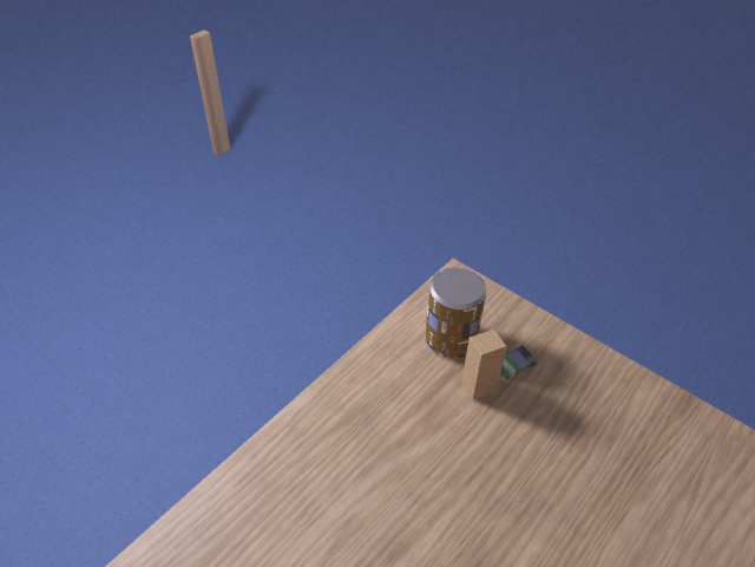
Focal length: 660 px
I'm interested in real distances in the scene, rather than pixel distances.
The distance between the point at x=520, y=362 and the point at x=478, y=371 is 10 cm.
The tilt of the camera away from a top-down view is 44 deg.
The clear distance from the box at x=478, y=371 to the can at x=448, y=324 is 4 cm.
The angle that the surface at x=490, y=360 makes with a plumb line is 0 deg.
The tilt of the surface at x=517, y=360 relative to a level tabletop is 1 deg.
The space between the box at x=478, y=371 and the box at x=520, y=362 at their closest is 2 cm.
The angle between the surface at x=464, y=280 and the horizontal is 0 deg.
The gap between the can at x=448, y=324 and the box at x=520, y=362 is 3 cm.
